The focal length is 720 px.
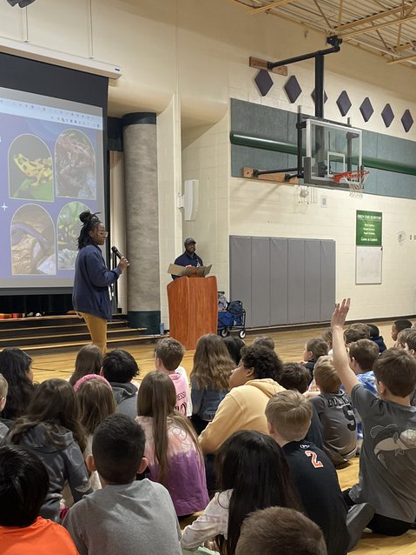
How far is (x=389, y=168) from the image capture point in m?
15.8

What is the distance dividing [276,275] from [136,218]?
9.78 feet

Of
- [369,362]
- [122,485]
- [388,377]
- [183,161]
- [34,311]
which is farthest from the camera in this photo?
[183,161]

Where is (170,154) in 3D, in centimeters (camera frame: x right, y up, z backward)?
(-57, 179, -1094)

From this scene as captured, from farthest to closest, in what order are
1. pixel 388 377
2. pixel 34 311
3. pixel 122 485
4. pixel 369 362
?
pixel 34 311, pixel 369 362, pixel 388 377, pixel 122 485

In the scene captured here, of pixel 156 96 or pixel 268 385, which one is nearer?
pixel 268 385

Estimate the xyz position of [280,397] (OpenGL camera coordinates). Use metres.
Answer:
(0.24, -0.40, -2.39)

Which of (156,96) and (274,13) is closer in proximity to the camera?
(156,96)

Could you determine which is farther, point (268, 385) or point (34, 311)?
point (34, 311)

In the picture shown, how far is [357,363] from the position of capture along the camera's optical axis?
13.8ft

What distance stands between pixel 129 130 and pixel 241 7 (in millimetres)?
2946

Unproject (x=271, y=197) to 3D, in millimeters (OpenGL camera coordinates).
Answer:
(1072, 1352, -12771)

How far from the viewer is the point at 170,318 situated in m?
9.69

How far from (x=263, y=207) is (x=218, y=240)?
4.05 feet

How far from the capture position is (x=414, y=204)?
658 inches

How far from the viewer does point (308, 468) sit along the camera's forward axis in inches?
91.6

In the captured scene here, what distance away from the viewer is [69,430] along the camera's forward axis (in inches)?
104

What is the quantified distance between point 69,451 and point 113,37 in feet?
28.0

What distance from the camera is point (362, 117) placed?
49.3 feet

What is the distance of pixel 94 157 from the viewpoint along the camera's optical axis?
9550 millimetres

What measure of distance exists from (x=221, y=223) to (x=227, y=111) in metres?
1.77

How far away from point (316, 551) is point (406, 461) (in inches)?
78.4

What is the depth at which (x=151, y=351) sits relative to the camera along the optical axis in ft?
31.4
